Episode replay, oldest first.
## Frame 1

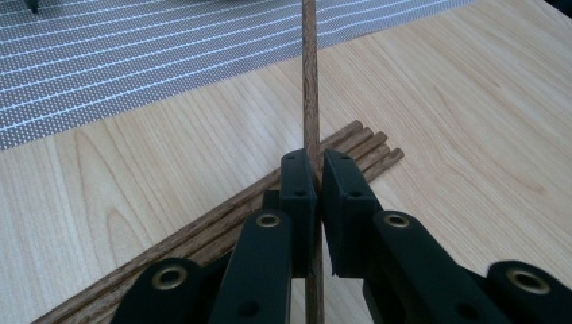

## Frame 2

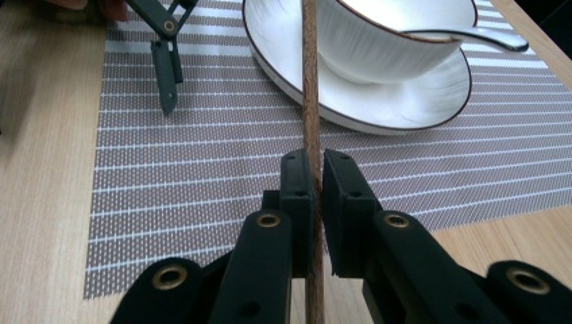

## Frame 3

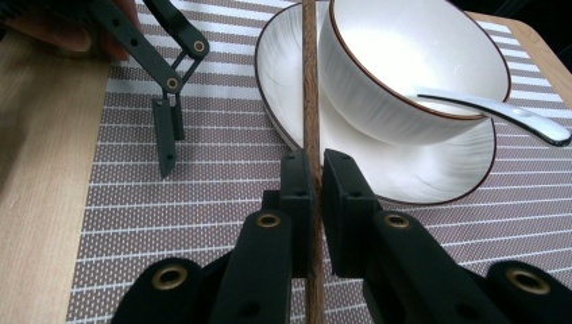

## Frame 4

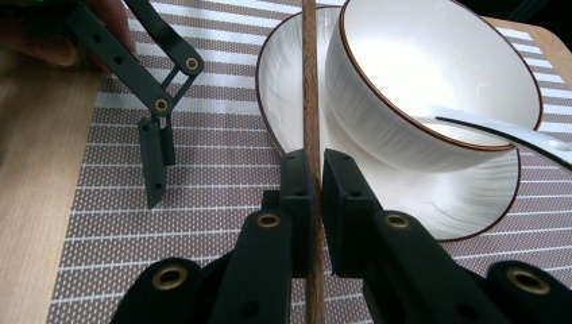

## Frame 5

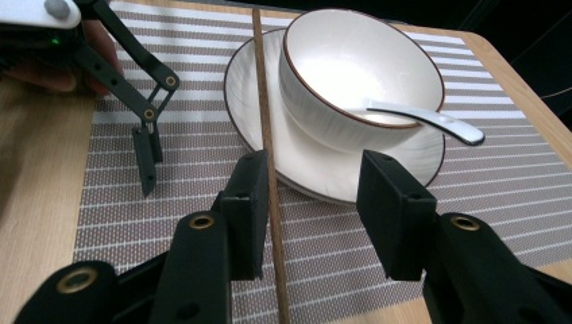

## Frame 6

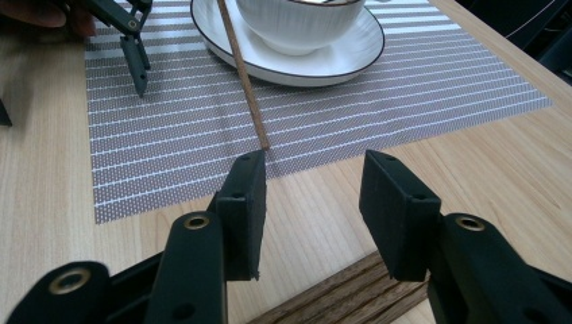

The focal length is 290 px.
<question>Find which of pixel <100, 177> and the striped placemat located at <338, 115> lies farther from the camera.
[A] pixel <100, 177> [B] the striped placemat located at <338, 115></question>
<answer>[B]</answer>
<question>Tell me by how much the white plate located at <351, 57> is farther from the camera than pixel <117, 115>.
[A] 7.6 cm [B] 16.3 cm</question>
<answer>[A]</answer>
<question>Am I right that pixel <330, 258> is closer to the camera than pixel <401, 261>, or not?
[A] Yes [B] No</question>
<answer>[B]</answer>
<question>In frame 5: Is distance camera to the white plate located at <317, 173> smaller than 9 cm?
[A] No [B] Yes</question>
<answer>[A]</answer>
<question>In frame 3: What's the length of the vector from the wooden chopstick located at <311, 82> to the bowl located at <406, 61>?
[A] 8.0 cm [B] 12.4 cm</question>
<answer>[B]</answer>
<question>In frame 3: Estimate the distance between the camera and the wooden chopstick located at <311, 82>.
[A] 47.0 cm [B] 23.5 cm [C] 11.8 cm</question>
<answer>[C]</answer>
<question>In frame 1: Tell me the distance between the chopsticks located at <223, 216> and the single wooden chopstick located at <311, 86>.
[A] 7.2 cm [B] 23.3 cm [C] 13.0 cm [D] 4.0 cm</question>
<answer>[A]</answer>
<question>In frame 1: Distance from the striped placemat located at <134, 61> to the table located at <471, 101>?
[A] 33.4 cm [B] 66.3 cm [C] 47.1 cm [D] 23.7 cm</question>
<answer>[D]</answer>
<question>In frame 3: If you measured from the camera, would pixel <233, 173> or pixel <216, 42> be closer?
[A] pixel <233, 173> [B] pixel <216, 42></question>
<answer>[A]</answer>
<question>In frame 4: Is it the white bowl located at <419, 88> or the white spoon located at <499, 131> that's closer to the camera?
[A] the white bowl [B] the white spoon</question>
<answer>[B]</answer>
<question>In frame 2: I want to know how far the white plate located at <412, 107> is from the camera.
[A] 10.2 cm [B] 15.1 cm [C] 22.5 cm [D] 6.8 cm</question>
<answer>[C]</answer>
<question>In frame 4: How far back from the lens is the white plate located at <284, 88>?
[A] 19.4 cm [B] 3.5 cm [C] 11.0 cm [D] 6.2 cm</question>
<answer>[A]</answer>
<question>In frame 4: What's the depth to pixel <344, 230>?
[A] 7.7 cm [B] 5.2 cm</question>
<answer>[A]</answer>
